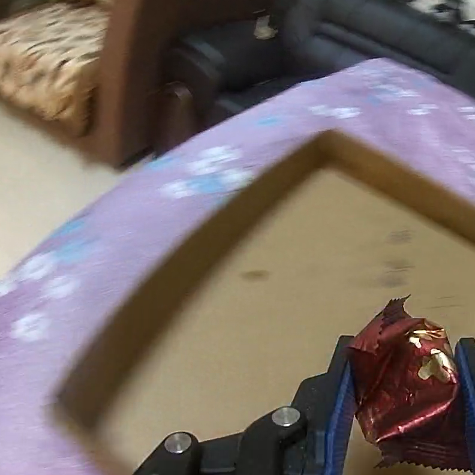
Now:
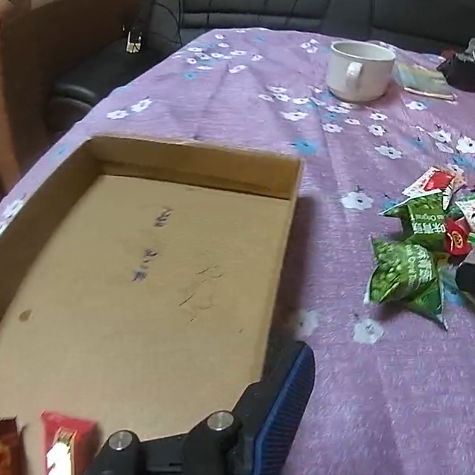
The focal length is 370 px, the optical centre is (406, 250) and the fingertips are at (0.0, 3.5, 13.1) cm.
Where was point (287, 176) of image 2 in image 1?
out of view
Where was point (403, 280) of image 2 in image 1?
out of view
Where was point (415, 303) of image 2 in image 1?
out of view
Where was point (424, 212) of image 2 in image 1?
out of view
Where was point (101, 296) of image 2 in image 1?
[345, 287]
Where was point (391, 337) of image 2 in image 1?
out of view
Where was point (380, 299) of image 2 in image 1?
out of view
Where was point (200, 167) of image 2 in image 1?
[430, 202]
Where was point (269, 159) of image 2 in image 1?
out of view
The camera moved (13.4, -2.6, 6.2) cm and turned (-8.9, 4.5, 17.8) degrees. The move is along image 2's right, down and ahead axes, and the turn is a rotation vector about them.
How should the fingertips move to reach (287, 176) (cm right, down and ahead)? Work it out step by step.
Match in image 1: out of view, so can't triangulate
Depth by eye ≈ 25.8 cm
Right of the camera ≈ -8.8 cm
Down from the camera ≈ -5.4 cm
From the fingertips = (right, down, depth) − fingertips = (-8.8, -5.4, 25.8) − (0.0, 3.5, 13.1) = (-8.8, -8.9, 12.7) cm
Between the fingers? no
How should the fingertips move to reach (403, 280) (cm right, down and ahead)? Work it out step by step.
Match in image 1: out of view, so can't triangulate
Depth by eye ≈ 21.5 cm
Right of the camera = (x − centre x) × depth / focal length = (403 − 406) × 21.5 / 370 = -0.2 cm
Down from the camera = (y − centre y) × depth / focal length = (280 − 250) × 21.5 / 370 = 1.7 cm
From the fingertips = (right, down, depth) − fingertips = (-0.2, 1.7, 21.5) − (0.0, 3.5, 13.1) = (-0.2, -1.8, 8.4) cm
Between the fingers? no
